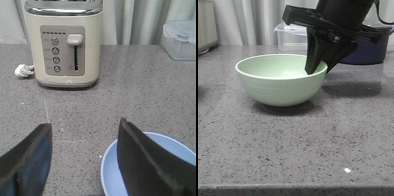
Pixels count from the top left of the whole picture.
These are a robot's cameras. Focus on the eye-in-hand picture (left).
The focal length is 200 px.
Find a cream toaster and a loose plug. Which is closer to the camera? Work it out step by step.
Cream toaster: at (65, 45), depth ≈ 38.9 cm
Loose plug: at (22, 71), depth ≈ 49.0 cm
Compare the depths: 38.9 < 49.0
Closer: cream toaster
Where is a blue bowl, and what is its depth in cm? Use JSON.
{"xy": [110, 171], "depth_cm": 27.5}
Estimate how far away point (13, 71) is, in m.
0.535
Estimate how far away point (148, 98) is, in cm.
44.8
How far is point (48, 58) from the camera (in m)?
0.410
